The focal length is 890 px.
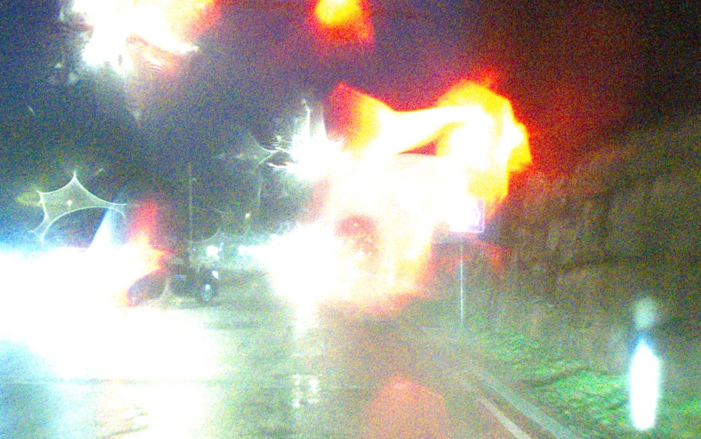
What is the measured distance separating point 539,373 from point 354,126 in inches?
849

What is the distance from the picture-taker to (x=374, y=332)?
1638cm

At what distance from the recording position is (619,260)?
977cm

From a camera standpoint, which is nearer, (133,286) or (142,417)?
(142,417)

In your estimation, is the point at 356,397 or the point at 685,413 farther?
the point at 356,397

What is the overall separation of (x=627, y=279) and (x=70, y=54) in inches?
781

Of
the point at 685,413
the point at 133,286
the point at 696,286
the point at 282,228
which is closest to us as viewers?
the point at 685,413

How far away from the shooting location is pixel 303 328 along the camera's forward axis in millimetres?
76765

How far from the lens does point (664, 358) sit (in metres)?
7.96

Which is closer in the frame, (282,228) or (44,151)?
(44,151)

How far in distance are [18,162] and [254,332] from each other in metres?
12.0

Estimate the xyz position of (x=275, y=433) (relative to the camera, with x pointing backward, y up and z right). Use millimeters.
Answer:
(-7503, -1720, -639)

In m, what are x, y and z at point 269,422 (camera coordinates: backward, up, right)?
(-7.95, -1.73, -0.73)

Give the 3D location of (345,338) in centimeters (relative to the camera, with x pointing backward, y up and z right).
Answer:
(-1596, -203, -9)

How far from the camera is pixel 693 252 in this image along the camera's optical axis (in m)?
7.90

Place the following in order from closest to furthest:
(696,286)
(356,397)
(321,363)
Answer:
1. (696,286)
2. (356,397)
3. (321,363)

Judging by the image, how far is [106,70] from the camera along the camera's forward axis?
25581 mm

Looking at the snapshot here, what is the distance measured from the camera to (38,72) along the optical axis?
25019 mm

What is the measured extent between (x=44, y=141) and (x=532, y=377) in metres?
18.8

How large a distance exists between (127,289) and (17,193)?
513 cm

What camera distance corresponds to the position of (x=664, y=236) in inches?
335

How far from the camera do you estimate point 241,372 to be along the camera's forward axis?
37.0 ft

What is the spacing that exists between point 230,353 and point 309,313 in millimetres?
64002
